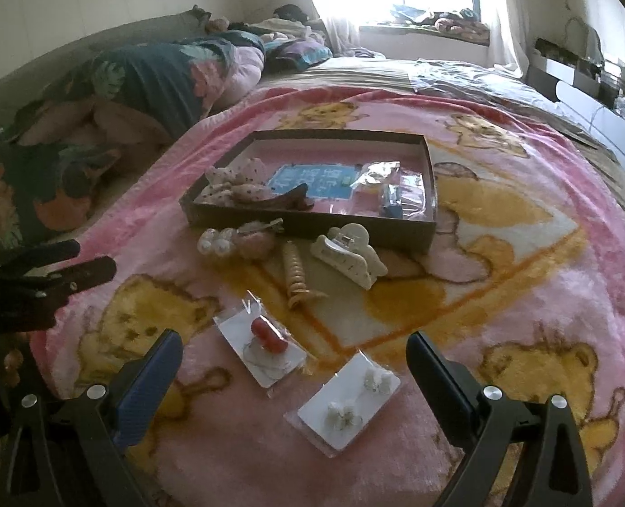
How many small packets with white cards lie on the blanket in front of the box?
There are two packets with white cards on the blanket.
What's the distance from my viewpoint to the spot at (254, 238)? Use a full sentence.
The z-distance from the camera to the spot at (254, 238) is 26.3 cm.
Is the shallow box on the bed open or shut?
The box is open, with its contents showing.
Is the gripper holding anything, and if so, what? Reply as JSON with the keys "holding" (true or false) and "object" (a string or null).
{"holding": false, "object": null}
